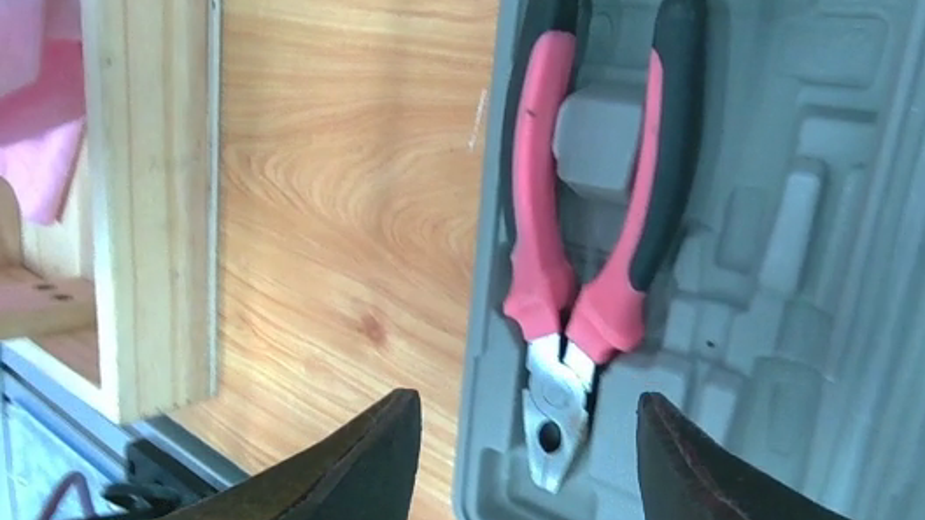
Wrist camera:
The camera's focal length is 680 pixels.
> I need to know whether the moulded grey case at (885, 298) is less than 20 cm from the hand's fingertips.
Yes
